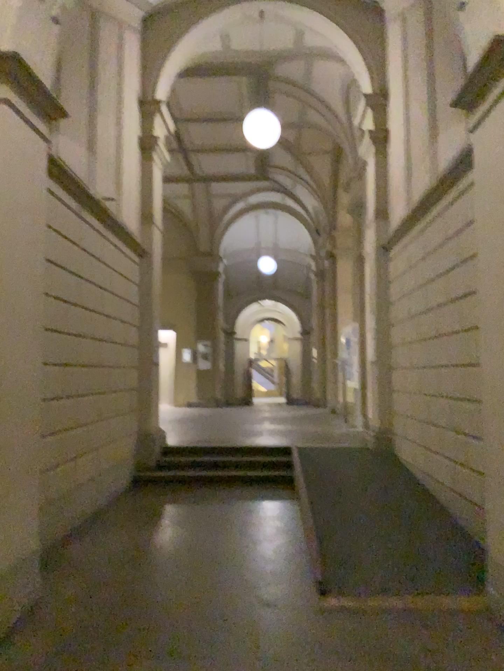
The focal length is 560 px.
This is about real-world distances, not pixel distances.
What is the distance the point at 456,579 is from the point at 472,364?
65.2 inches

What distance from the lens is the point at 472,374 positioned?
446 cm

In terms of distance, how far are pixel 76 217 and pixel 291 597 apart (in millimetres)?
3470

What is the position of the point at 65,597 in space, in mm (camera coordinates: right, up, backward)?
(-1128, -1643, -3414)

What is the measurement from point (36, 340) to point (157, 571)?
5.93ft

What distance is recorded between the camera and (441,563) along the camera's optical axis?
12.7 feet

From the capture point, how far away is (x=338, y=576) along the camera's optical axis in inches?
146

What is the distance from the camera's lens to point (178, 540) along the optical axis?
454 centimetres

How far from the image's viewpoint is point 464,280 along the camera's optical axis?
452cm

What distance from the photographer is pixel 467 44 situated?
349 cm

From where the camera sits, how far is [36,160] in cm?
330

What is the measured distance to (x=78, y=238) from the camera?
4.92 m

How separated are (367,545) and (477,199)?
260 cm

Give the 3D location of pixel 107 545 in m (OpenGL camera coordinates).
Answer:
(-1.13, -1.72, -4.43)

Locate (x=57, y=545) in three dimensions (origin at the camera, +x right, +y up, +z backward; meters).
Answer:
(-1.50, -1.69, -4.37)

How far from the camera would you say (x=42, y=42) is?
334cm

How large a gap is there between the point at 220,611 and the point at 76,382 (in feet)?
7.77
